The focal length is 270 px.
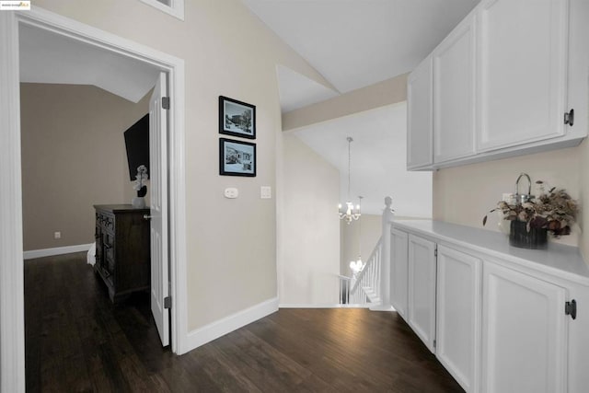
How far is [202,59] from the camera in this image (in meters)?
2.19

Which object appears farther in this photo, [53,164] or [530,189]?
[53,164]

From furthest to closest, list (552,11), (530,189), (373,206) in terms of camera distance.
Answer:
(373,206)
(530,189)
(552,11)

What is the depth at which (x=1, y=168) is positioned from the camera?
1.36 m

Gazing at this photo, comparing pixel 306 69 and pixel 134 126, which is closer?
pixel 306 69

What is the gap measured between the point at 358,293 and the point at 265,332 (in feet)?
9.53

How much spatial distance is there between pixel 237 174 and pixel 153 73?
2.12 m

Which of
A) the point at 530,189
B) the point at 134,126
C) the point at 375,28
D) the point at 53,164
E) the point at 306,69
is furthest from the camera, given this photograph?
the point at 53,164

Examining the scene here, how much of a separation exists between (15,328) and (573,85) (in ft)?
9.46

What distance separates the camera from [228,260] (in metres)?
2.39

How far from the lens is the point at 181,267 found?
2.07 meters

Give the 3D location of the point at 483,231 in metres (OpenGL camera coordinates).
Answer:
(1.34, -0.25, -1.92)

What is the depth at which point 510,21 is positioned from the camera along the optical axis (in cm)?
141

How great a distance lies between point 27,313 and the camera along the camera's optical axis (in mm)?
2662

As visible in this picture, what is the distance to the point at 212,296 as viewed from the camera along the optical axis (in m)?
2.27

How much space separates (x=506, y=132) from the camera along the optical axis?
146 cm

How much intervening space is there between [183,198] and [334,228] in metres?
5.18

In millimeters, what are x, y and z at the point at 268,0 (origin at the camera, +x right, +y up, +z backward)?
(-234, 1747, -2418)

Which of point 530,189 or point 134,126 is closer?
point 530,189

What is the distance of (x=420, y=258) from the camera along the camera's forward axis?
2035 mm

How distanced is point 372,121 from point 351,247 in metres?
5.19

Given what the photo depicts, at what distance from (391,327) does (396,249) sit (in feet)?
2.28

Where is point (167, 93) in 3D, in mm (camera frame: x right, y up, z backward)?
(-961, 783, -2061)
